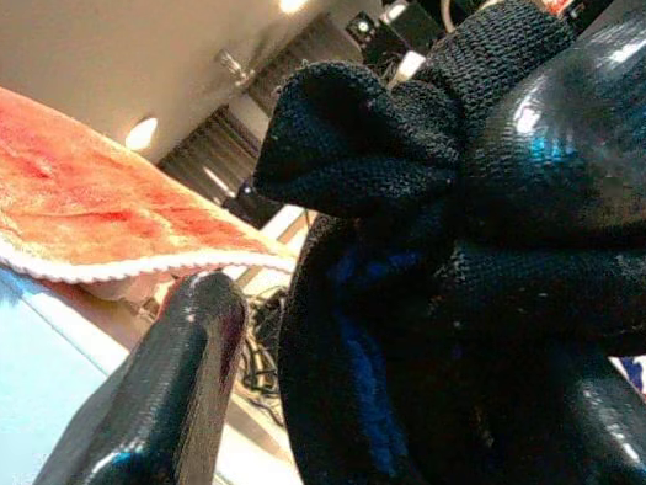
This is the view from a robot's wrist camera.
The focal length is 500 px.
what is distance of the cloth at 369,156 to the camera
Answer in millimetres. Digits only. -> 72
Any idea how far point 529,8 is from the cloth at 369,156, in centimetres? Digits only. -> 3.7
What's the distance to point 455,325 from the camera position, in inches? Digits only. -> 2.7
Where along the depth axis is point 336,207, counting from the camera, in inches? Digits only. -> 2.8
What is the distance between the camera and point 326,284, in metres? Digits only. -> 0.087
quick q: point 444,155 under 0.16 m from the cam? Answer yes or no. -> Yes.
